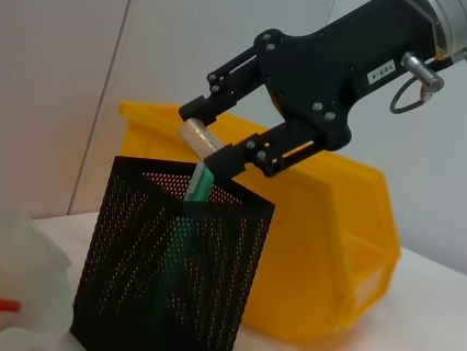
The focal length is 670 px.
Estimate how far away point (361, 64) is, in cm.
35.8
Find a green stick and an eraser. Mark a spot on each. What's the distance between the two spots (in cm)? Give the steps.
Green stick: at (202, 182), depth ≈ 39.7 cm
Eraser: at (194, 136), depth ≈ 39.2 cm
Offset across the image ≈ 2.8 cm
Depth offset = 39.7 - 39.2 = 0.5 cm
Distance = √(offset across the image² + depth offset²) = √(2.8² + 0.5²) = 2.8 cm
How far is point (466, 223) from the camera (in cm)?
84.1
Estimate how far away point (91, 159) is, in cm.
60.3
